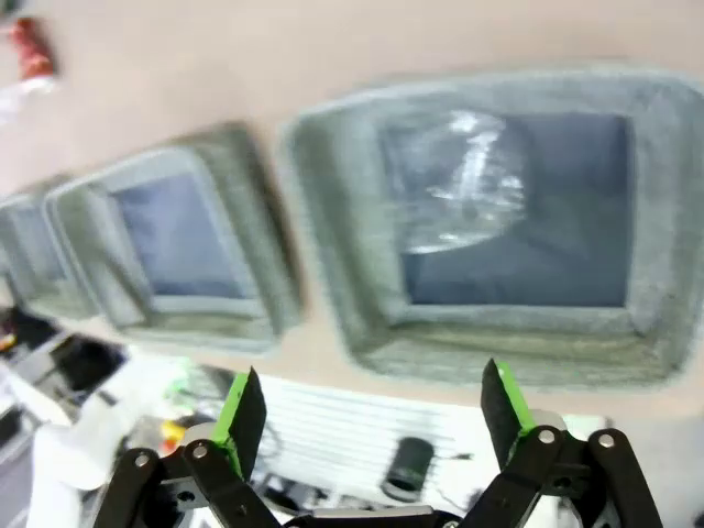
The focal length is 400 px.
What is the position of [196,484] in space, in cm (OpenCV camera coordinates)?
(-3.8, 5.2, 8.6)

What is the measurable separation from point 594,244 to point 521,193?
7.5 cm

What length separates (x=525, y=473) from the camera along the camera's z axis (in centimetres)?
8.0

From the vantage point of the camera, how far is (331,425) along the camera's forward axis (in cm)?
76.5

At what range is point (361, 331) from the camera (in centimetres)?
34.6

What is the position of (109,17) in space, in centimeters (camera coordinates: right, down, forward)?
(-27.8, -29.8, 33.8)

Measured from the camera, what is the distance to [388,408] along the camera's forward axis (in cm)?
68.1

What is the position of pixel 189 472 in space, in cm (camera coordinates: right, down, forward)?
(-4.1, 5.1, 8.9)

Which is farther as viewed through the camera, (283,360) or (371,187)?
(283,360)

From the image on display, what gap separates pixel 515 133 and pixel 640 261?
0.15 meters

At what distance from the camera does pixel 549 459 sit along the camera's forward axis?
3.25 inches

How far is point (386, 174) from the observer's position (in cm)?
31.9

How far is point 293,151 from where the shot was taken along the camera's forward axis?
25.8 cm

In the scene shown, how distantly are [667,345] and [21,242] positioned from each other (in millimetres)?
997

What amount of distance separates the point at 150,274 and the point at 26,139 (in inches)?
14.38

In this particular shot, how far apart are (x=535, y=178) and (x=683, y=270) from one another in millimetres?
140

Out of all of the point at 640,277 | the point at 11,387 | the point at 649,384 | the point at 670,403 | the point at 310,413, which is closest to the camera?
the point at 649,384

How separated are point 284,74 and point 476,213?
7.88 inches

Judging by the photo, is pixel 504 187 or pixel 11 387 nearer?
pixel 504 187

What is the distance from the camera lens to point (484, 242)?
12.60 inches

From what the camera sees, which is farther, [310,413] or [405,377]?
[310,413]

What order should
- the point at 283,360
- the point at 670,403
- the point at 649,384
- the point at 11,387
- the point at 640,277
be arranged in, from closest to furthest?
the point at 649,384
the point at 640,277
the point at 670,403
the point at 283,360
the point at 11,387

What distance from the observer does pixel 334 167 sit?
31.7 centimetres
